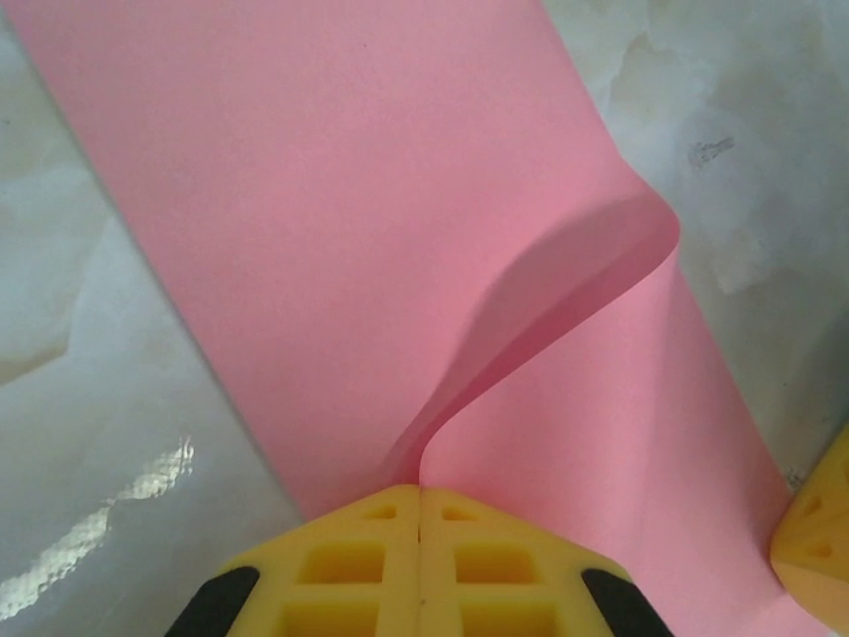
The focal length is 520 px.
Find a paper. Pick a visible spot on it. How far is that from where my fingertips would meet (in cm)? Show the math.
Where the fingertips would meet: at (420, 513), depth ≈ 9.4 cm
Paper: at (385, 206), depth ≈ 9.9 cm
Forward = object depth − fingertip depth = 9.9 − 9.4 = 0.5 cm
Right of the fingertips ≈ -0.7 cm
Down from the fingertips ≈ -5.6 cm
Total distance = √(forward² + right² + down²) = √(0.5² + (-0.7)² + (-5.6)²) = 5.7 cm
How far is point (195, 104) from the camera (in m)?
0.093
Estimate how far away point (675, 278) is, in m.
0.116
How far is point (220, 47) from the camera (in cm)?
9.4
